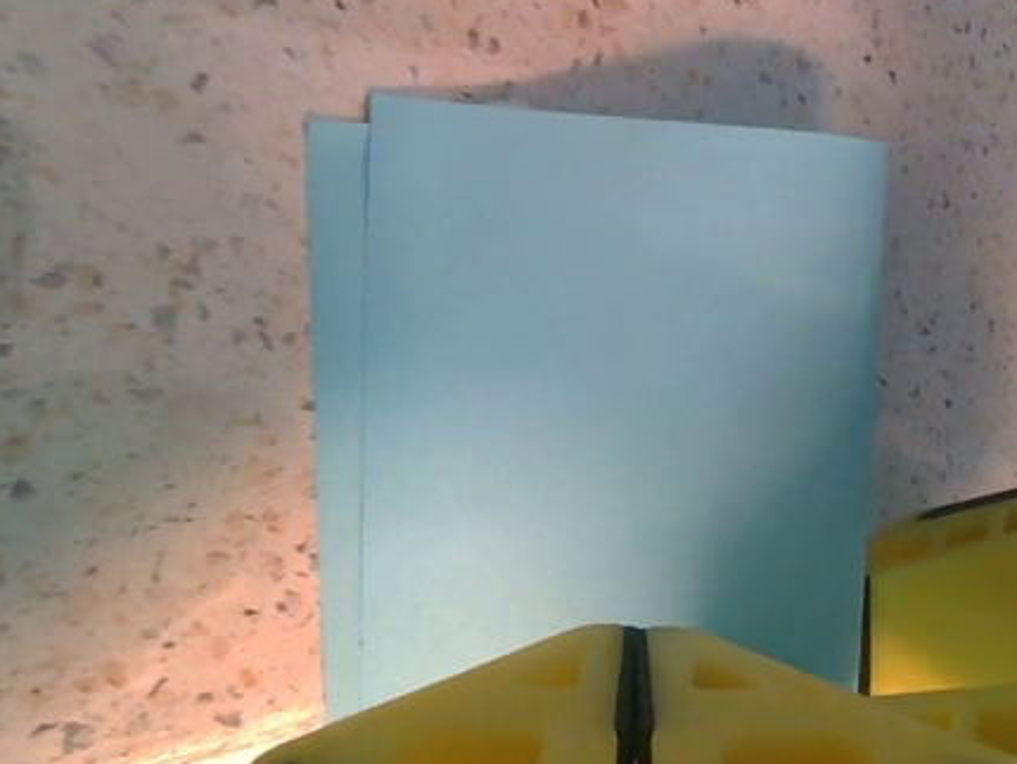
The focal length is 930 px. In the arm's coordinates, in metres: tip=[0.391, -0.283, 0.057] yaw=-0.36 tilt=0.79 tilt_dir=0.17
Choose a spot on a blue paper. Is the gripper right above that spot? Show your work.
Blue paper: at (525, 497)
Where the gripper would land: (435, 561)
Error right in the image ≈ 0.011 m
Error up in the image ≈ 0.007 m
Image right, in the arm's axes = (cos(yaw), sin(yaw)) = (cos(-0.36), sin(-0.36)) = (0.936, -0.352)
Image up, in the arm's axes = (-sin(yaw), cos(yaw)) = (0.352, 0.936)
Move = error right × image right + error up × image up = 0.011 × (0.936, -0.352) + 0.007 × (0.352, 0.936) = (0.013, 0.003) m
Target = tip + move = (0.391, -0.283) + (0.013, 0.003) = (0.404, -0.280) m
Distance to move = √(0.013² + 0.003²) = 0.013 m
Lined up (within 0.02 m)? 0.013 < 0.02, so yes
